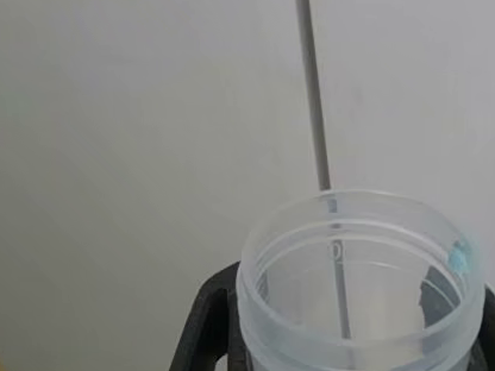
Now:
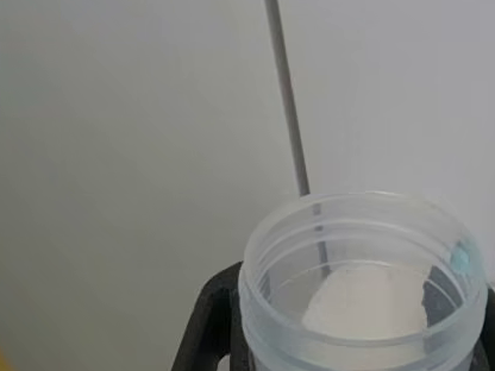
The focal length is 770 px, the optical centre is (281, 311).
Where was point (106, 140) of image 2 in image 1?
[159, 264]
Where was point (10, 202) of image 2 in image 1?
[59, 299]
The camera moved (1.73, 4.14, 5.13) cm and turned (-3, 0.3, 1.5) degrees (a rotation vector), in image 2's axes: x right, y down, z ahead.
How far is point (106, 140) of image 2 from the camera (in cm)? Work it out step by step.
Same point in image 1: (159, 264)
Lens distortion: small
With the camera's turn undone = (159, 264) rotated by (3, -0.3, -1.5) degrees = (153, 227)
Parallax in y = 227 - 140 = 87 px
Pixels from centre = 227 - 311 = -84 px
Depth = (focal length × move down - pixels from centre × move ahead) / parallax = (770 × 4.14 - (-84) × 5.13) / 87 = (3187.8 - (-430.92)) / 87 = 3618.72 / 87 = 41.6 cm
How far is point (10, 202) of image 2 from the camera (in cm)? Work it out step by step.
Same point in image 1: (59, 299)
Lens distortion: small
With the camera's turn undone = (59, 299) rotated by (3, -0.3, -1.5) degrees = (53, 264)
Parallax in y = 264 - 202 = 62 px
Pixels from centre = 264 - 311 = -47 px
Depth = (focal length × move down - pixels from centre × move ahead) / parallax = (770 × 4.14 - (-47) × 5.13) / 62 = (3187.8 - (-241.11)) / 62 = 3428.91 / 62 = 55.3 cm
